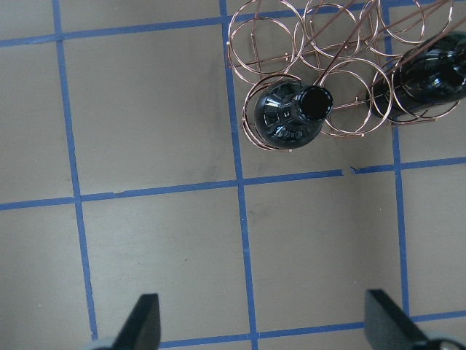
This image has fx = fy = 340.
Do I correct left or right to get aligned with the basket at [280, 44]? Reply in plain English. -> Measured against the claw, the basket at [280, 44] lies right.
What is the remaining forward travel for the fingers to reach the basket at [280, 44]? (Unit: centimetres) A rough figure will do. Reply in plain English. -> The basket at [280, 44] lies ahead of the gripper tips, along the gripper axis, by 36 cm.
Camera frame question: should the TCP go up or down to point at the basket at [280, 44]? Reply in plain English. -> Per the wrist feed, pointing the jaws at the basket at [280, 44] needs a move up.
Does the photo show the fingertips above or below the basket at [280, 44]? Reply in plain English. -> The fingertips appear below the basket at [280, 44] in the photo.
